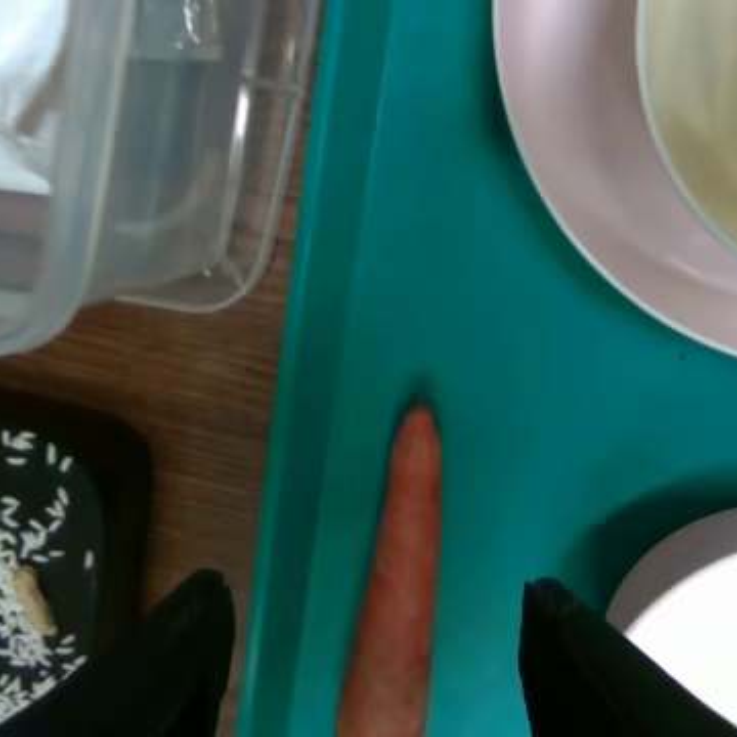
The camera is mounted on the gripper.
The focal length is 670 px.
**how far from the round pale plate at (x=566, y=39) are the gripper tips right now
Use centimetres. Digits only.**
15.2

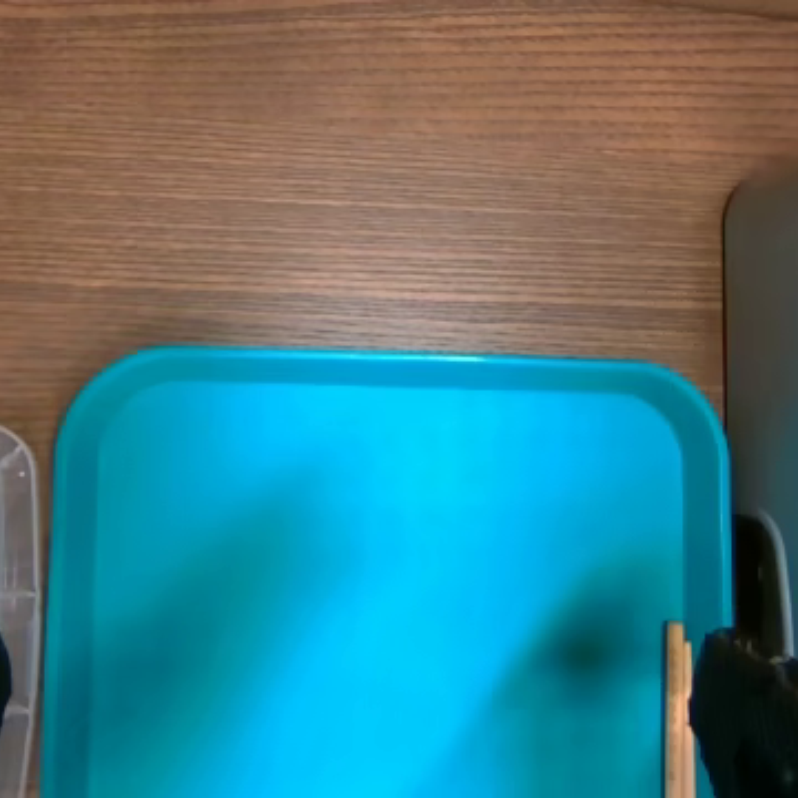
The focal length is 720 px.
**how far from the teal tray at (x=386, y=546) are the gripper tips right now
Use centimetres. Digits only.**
23.0

